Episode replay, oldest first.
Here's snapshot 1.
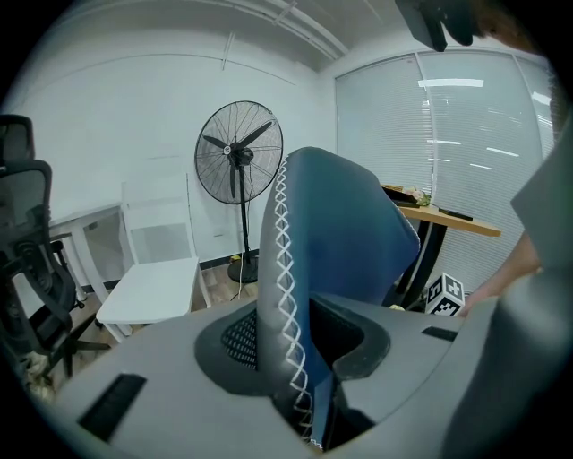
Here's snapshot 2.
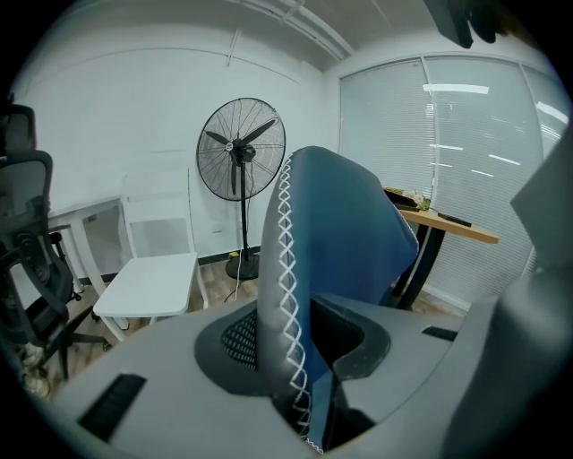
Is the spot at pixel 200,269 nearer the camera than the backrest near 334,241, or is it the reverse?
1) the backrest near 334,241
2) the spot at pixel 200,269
1) the backrest near 334,241
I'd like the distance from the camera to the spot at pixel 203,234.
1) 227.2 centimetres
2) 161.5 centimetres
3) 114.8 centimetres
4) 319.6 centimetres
3) 114.8 centimetres
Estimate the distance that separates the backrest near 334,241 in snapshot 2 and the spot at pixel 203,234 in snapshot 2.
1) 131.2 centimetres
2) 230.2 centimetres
1) 131.2 centimetres
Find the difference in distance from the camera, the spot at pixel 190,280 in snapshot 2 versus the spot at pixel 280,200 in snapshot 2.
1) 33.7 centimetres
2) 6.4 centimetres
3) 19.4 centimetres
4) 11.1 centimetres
1) 33.7 centimetres
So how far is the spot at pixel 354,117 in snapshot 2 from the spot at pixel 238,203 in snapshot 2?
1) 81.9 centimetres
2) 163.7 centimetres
2) 163.7 centimetres
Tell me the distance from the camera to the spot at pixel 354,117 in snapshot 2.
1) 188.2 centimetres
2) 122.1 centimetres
2) 122.1 centimetres
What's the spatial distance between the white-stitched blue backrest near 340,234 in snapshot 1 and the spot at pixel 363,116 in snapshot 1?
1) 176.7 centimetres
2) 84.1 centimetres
1) 176.7 centimetres
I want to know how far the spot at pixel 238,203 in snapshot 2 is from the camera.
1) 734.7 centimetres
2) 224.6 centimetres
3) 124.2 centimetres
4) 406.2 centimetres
3) 124.2 centimetres
